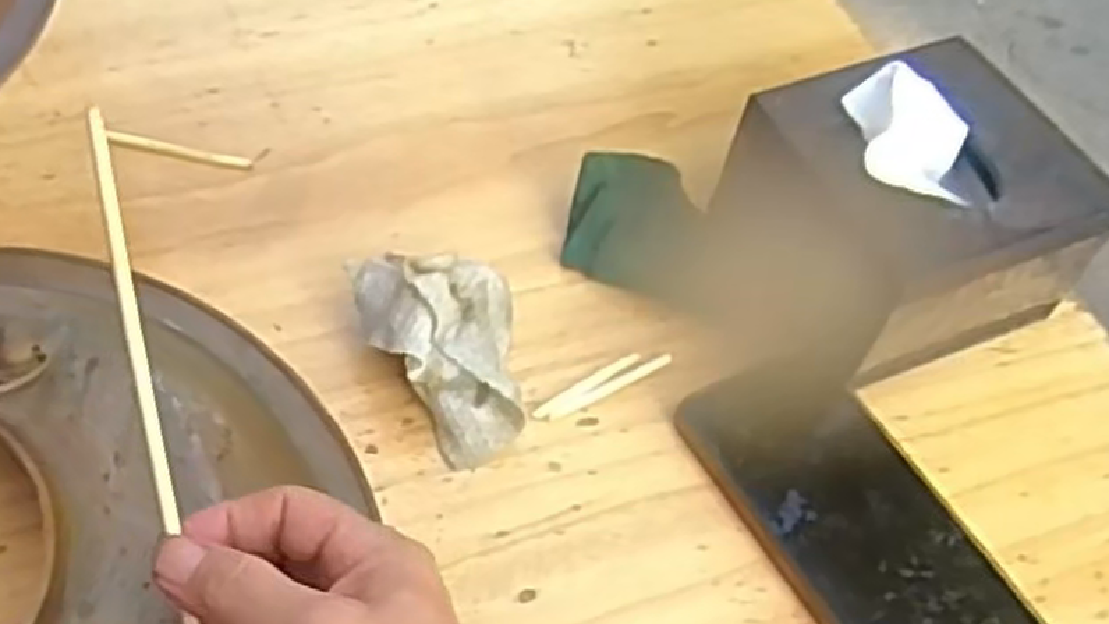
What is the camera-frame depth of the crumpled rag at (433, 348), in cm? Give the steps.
Edges: (452, 256), (452, 468)
Real span parallel to the image plane ≈ 8.9 cm
Span in pixels = 468 - 256 = 212 px
Focal length ≈ 1110 px
Depth = focal length × real span / span in pixels = 1110 × 8.9 / 212 = 46.6 cm
